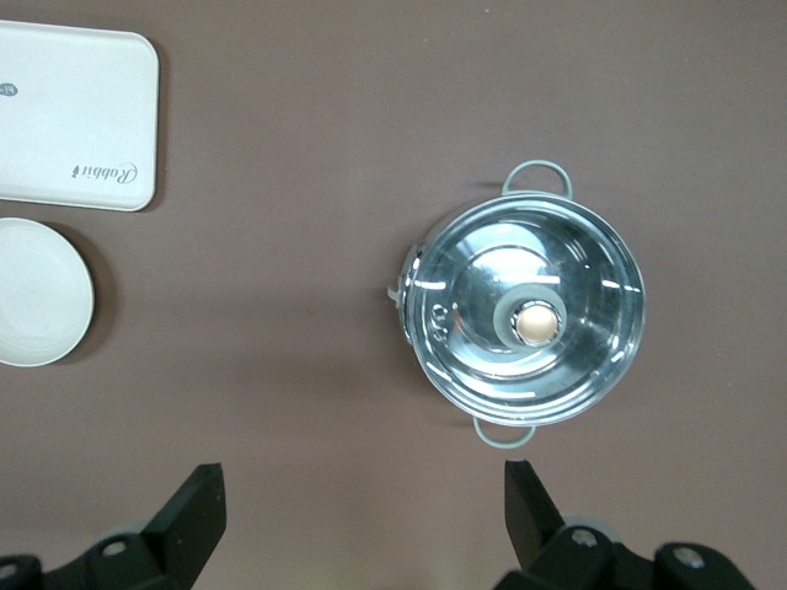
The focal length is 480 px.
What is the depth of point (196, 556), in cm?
12.8
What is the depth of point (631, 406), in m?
0.630
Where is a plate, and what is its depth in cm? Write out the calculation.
Position in the image: (44, 277)
Opposite edges: (47, 228), (47, 363)
Span in the image = 363 - 228 = 135 px
Physical span ≈ 18.2 cm
Distance from the camera = focal length × physical span / span in the image = 480 × 18.2 / 135 = 64.7 cm
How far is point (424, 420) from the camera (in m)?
0.646
